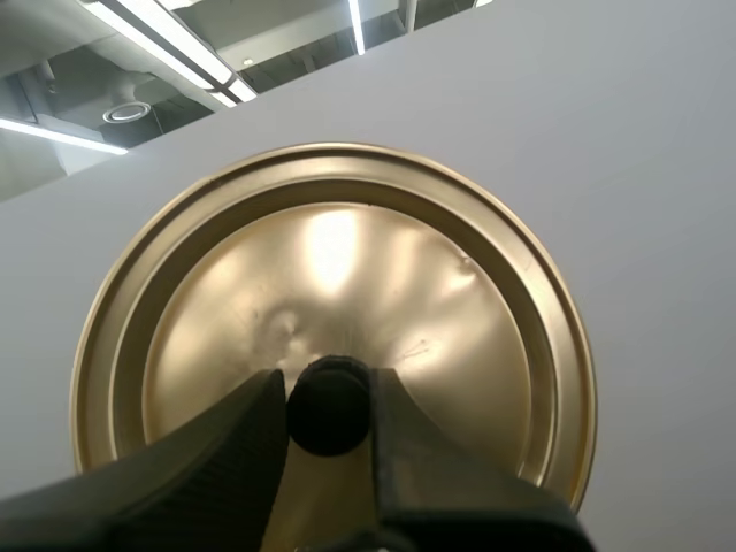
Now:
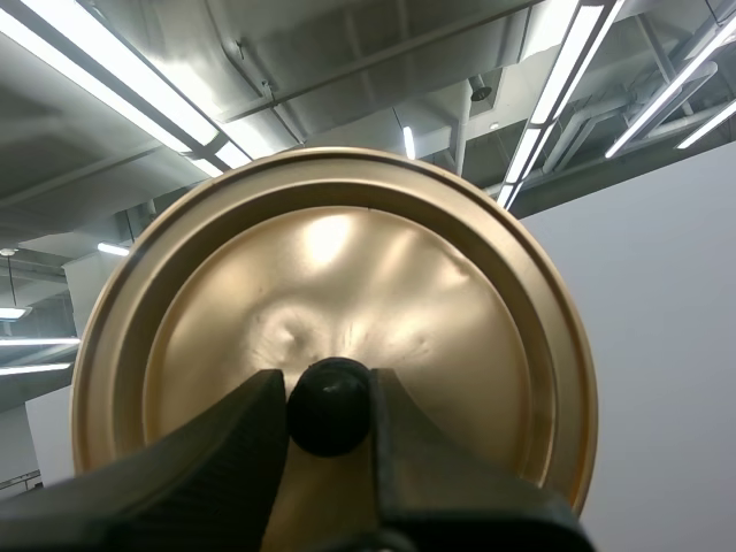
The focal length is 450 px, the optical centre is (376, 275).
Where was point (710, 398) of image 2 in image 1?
[678, 233]
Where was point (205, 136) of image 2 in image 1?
out of view
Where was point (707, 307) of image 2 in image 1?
[691, 126]
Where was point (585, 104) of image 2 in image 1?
out of view
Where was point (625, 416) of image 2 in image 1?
[584, 257]
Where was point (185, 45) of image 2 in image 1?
out of view
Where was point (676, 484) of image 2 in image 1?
[631, 327]
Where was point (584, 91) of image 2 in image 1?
out of view
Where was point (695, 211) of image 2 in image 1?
out of view
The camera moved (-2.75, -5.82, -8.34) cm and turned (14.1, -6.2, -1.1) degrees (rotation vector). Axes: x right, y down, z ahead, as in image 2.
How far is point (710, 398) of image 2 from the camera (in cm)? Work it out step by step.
Match in image 1: (678, 233)
Lens distortion: small
Without the rotation = (678, 233) rotated by (-14.1, 6.2, 1.1) degrees = (758, 353)
Parallax in x = 758 - 710 = 48 px
Pixels from centre = 758 - 376 = 382 px
Depth = (focal length × move right - pixels from centre × move ahead) / parallax = (450 × (-2.75) - 382 × (-8.34)) / 48 = (-1237.5 - (-3185.88)) / 48 = 1948.38 / 48 = 40.6 cm
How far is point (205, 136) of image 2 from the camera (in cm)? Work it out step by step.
Match in image 1: out of view, so can't triangulate
Estimated depth ≈ 211.1 cm
